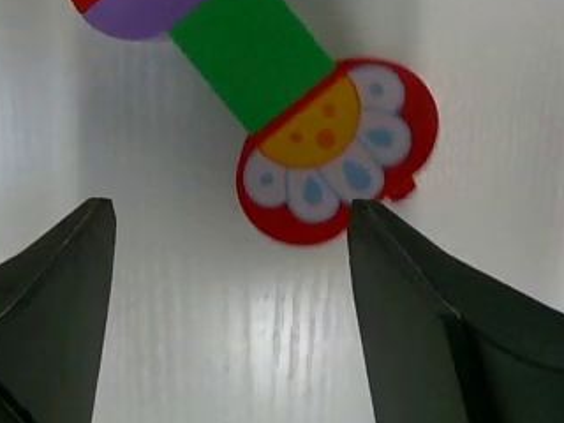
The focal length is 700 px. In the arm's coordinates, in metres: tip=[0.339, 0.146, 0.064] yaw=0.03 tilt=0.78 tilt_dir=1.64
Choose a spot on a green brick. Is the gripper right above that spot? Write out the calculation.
Green brick: pixel (258, 57)
Spot straight below the gripper: (236, 186)
Gap right in the picture ≈ 0.006 m
Gap up in the picture ≈ 0.037 m
Picture right, in the arm's axes = (cos(yaw), sin(yaw)) = (cos(0.03), sin(0.03)) = (1.000, 0.030)
Picture up, in the arm's axes = (-sin(yaw), cos(yaw)) = (-0.030, 1.000)
Move = gap right × picture right + gap up × picture up = 0.006 × (1.000, 0.030) + 0.037 × (-0.030, 1.000) = (0.005, 0.037) m
Goal = tip + move = (0.339, 0.146) + (0.005, 0.037) = (0.344, 0.183) m
Length of the move = √(0.005² + 0.037²) = 0.037 m
Lined up (within 0.02 m)? 0.037 ≥ 0.02, so no
